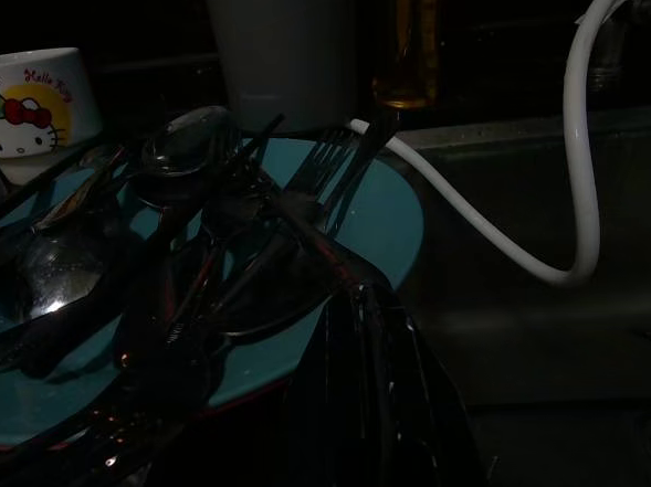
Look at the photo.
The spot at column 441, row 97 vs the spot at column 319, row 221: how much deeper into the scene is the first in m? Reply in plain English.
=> The depth of the spot at column 441, row 97 exceeds that of the spot at column 319, row 221 by 0.205m.
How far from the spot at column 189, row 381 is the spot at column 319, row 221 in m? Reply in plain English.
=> The spot at column 189, row 381 lies at a distance from the spot at column 319, row 221 of about 0.106m.
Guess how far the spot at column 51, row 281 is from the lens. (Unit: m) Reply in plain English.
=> The depth of the spot at column 51, row 281 is 0.182m.
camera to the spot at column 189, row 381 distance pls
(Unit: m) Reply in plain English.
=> The spot at column 189, row 381 appears at a camera distance of 0.115m.
